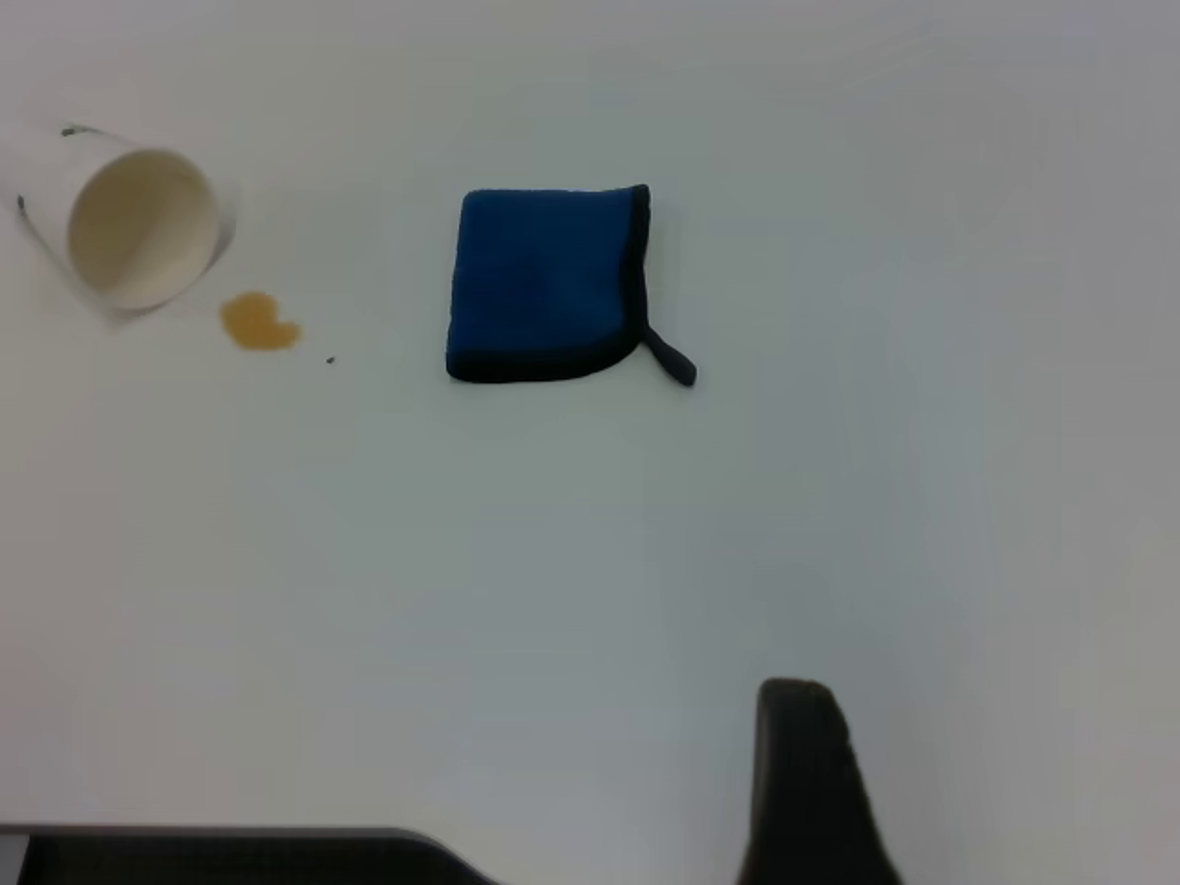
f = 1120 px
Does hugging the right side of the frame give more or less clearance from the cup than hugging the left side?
more
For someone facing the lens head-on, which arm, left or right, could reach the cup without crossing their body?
right
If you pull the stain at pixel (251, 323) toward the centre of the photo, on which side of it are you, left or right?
right
